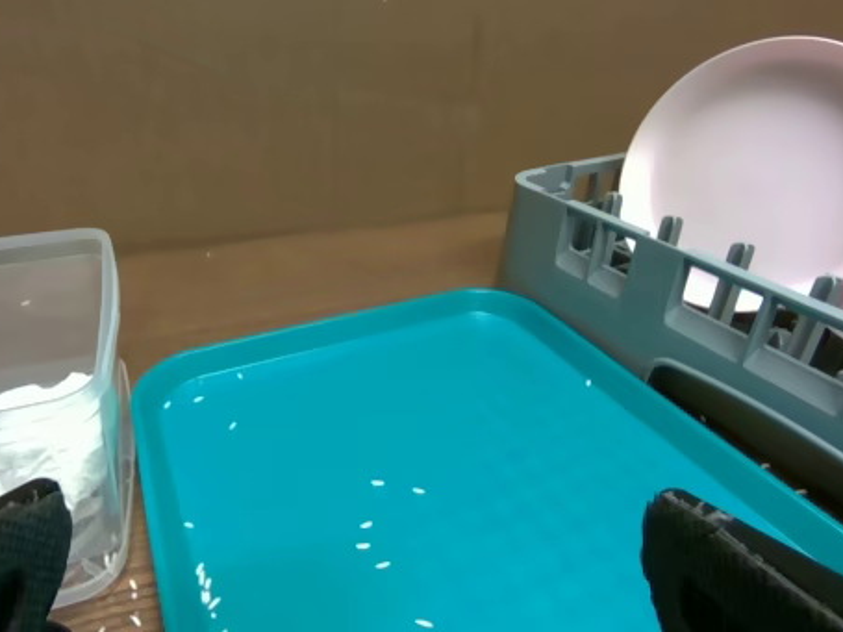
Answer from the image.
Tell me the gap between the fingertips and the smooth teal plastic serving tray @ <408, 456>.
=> Around 25.4 cm.
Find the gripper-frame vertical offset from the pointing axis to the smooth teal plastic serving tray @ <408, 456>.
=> Down 15.8 cm.
